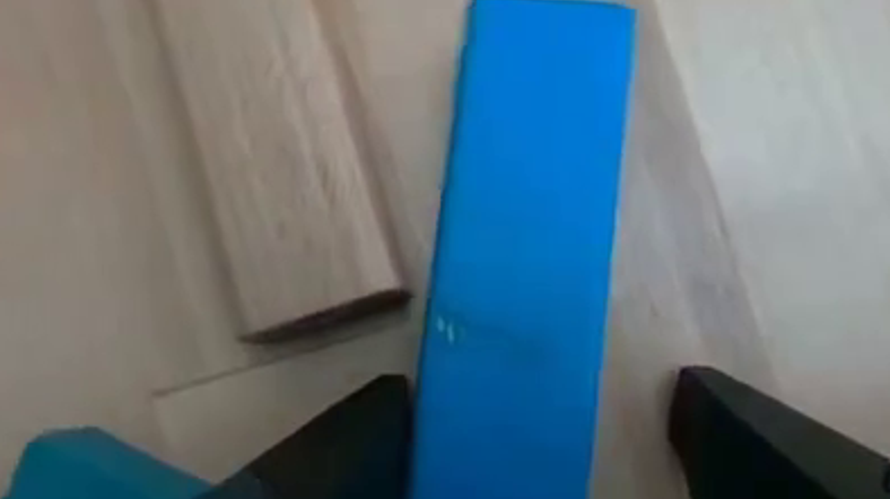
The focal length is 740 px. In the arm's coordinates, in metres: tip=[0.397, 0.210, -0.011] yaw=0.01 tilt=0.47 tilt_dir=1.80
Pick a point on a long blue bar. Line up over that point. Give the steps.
Long blue bar: pixel (522, 317)
Where the gripper would land: (554, 399)
Offset right in the picture: about -0.003 m
Offset up in the picture: about 0.011 m
Picture right, in the arm's axes = (cos(yaw), sin(yaw)) = (cos(0.01), sin(0.01)) = (1.000, 0.010)
Picture up, in the arm's axes = (-sin(yaw), cos(yaw)) = (-0.010, 1.000)
Move = offset right * picture right + offset up * picture up = -0.003 * (1.000, 0.010) + 0.011 * (-0.010, 1.000) = (-0.003, 0.011) m
Goal = tip + move = (0.397, 0.210) + (-0.003, 0.011) = (0.394, 0.221) m
Distance to move = sqrt((-0.003)^2 + 0.011^2) = 0.011 m
Lined up already (within 0.02 m)? 0.011 < 0.02, so yes
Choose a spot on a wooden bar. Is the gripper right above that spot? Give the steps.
Wooden bar: pixel (263, 134)
Where the gripper would land: (554, 399)
Offset right in the picture: about -0.042 m
Offset up in the picture: about 0.038 m
Picture right, in the arm's axes = (cos(yaw), sin(yaw)) = (cos(0.01), sin(0.01)) = (1.000, 0.010)
Picture up, in the arm's axes = (-sin(yaw), cos(yaw)) = (-0.010, 1.000)
Move = offset right * picture right + offset up * picture up = -0.042 * (1.000, 0.010) + 0.038 * (-0.010, 1.000) = (-0.042, 0.038) m
Goal = tip + move = (0.397, 0.210) + (-0.042, 0.038) = (0.355, 0.248) m
Distance to move = sqrt((-0.042)^2 + 0.038^2) = 0.057 m
Lined up (within 0.02 m)? 0.057 >= 0.02, so no
